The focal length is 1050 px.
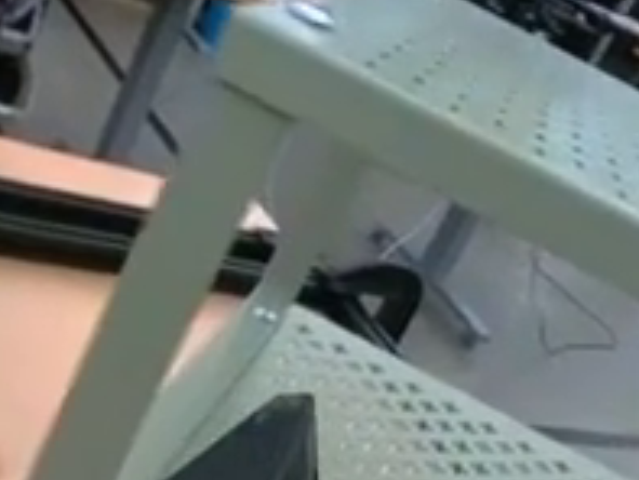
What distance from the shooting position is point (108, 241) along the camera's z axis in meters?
0.709

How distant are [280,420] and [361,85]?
0.090 m

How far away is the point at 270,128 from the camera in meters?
0.179

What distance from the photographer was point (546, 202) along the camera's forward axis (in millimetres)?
170

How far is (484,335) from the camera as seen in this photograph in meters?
2.984

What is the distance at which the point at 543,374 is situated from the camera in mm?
2924

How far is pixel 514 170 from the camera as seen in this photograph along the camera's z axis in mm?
170

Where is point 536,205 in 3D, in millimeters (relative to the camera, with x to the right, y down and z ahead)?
(36, -6, 171)

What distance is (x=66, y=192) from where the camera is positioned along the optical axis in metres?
0.729

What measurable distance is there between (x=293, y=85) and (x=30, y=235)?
1.716ft

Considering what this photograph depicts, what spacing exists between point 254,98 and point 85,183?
2.134 feet

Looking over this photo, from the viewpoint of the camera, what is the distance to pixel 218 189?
183 mm

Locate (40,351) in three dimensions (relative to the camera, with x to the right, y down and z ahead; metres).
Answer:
(-0.154, 0.062, 0.585)

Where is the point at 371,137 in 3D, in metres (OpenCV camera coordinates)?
(0.009, -0.017, 0.175)

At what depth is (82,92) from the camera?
321.3cm
